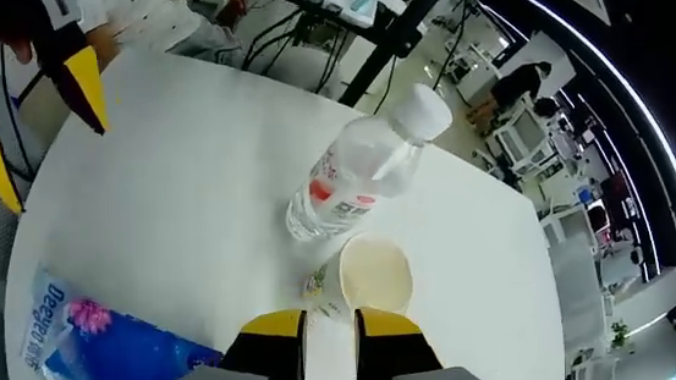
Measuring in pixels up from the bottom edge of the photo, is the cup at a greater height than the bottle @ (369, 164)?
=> no
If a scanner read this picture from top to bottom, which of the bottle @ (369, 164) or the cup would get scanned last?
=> the cup
